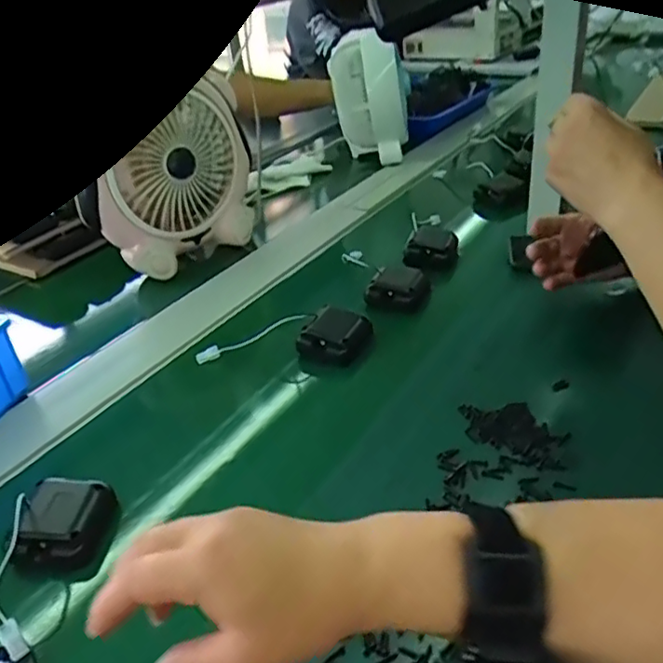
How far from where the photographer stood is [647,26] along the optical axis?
198.4 cm

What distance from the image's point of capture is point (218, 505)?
3.073 ft

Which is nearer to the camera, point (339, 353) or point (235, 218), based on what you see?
point (339, 353)

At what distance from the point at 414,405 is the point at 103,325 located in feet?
1.480

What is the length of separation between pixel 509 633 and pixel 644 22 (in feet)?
7.371

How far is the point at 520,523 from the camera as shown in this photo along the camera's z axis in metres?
0.286

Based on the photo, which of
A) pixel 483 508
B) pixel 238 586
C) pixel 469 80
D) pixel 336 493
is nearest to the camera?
pixel 238 586

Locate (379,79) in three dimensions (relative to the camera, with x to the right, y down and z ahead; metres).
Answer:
(0.086, -0.454, 1.119)

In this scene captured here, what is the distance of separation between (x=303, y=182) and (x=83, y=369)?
24.66 inches

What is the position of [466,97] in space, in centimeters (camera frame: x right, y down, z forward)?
(31.2, -54.4, 144.0)

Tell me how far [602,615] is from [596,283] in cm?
45.0

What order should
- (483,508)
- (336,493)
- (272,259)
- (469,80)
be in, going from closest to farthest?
(483,508)
(336,493)
(272,259)
(469,80)

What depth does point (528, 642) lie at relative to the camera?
0.859ft

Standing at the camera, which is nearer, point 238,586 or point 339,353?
point 238,586

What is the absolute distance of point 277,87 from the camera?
1454 mm

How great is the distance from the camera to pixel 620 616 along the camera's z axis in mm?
261

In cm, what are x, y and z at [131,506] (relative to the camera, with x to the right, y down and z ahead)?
(-31.4, 27.4, 97.5)

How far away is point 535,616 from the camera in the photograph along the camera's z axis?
0.258 metres

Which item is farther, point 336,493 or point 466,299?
point 336,493

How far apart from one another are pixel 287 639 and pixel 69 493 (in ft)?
0.961

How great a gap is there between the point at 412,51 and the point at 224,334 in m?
1.576

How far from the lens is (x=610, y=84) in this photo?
6.517ft

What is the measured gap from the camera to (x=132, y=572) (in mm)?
283
